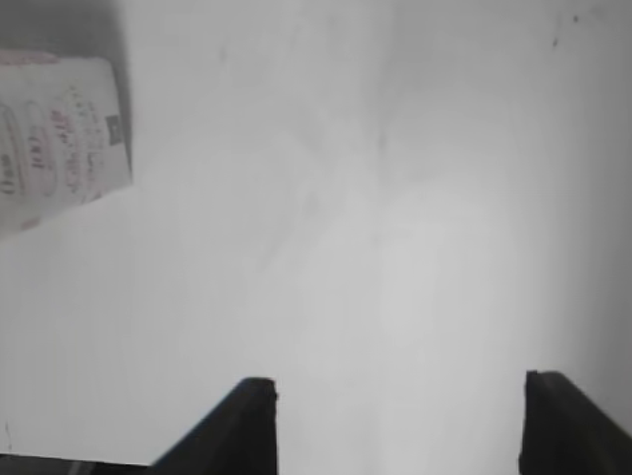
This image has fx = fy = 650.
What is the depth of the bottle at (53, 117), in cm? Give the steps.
Real size ≈ 5.7 cm
Edges: (53, 55), (53, 214)
Size in the image = 214 - 55 = 159 px
Depth = focal length * real size / size in the image = 650 * 5.7 / 159 = 23.3 cm
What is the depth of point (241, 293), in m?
0.290
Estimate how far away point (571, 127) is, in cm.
25.0
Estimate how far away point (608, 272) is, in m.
0.269
